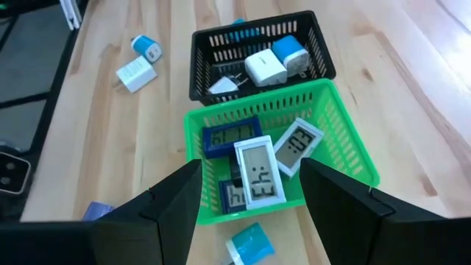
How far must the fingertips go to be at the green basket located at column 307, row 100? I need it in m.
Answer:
roughly 0.167 m
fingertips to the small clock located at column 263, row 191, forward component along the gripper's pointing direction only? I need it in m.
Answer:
roughly 0.083 m
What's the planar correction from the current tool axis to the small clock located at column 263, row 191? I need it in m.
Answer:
right: 0.015 m / down: 0.068 m
